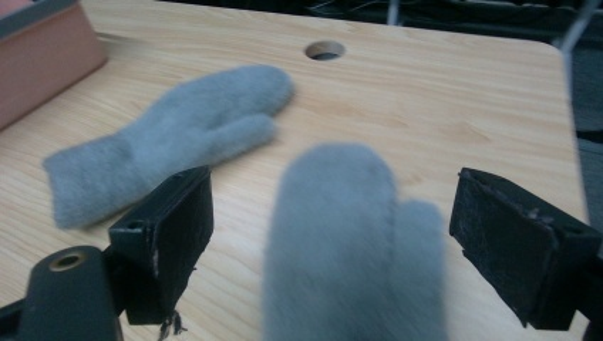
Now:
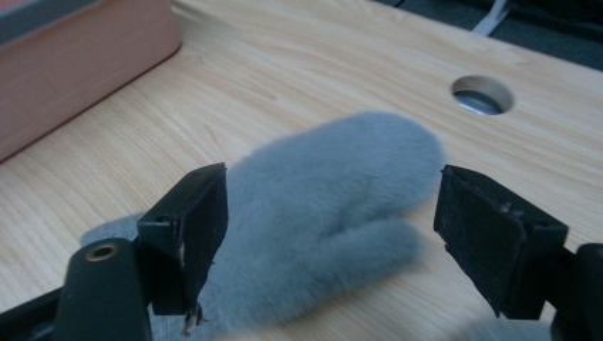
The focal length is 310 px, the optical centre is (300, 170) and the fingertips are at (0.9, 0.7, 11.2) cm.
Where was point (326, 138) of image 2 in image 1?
[208, 80]
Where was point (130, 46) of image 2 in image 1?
[64, 58]
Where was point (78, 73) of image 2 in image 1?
[24, 79]
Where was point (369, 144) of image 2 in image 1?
[237, 79]
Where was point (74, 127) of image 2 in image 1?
[27, 121]
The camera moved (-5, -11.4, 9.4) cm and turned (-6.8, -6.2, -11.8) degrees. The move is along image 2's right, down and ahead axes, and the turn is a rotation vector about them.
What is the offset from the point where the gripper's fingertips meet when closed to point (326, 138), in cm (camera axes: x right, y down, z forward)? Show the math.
In image 1: (208, 80)
Lens distortion: small
Corrected for the turn = (208, 80) rotated by (6.8, 6.2, 11.8) degrees = (264, 27)
Shift in y = 27 - 138 = -111 px
Pixels from centre = 27 - 170 = -143 px
Depth = (focal length * move down - pixels from centre * move ahead) / shift = (310 * (-11.4) - (-143) * 9.4) / (-111) = (-3534 - (-1344.2)) / (-111) = -2189.8 / (-111) = 19.7 cm
Right of the camera = (x - centre x) * depth / focal length = (326 - 300) * 19.7 / 310 = 1.7 cm
Down from the camera = (y - centre y) * depth / focal length = (138 - 170) * 19.7 / 310 = -2.0 cm
From the fingertips = (right, down, depth) - fingertips = (1.7, -2.0, 19.7) - (0.9, 0.7, 11.2) = (0.8, -2.7, 8.5) cm
Between the fingers? no
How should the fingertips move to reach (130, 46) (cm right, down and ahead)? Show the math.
In image 1: (64, 58)
Lens distortion: small
Corrected for the turn = (64, 58) rotated by (6.8, 6.2, 11.8) degrees = (132, -19)
Shift in y = -19 - 46 = -65 px
Pixels from centre = -19 - 170 = -189 px
Depth = (focal length * move down - pixels from centre * move ahead) / shift = (310 * (-11.4) - (-189) * 9.4) / (-65) = (-3534 - (-1776.6)) / (-65) = -1757.4 / (-65) = 27.0 cm
Right of the camera ~ -15.1 cm
Down from the camera ~ -10.9 cm
From the fingertips = (right, down, depth) - fingertips = (-15.1, -10.9, 27.0) - (0.9, 0.7, 11.2) = (-16.0, -11.6, 15.8) cm
Between the fingers? no
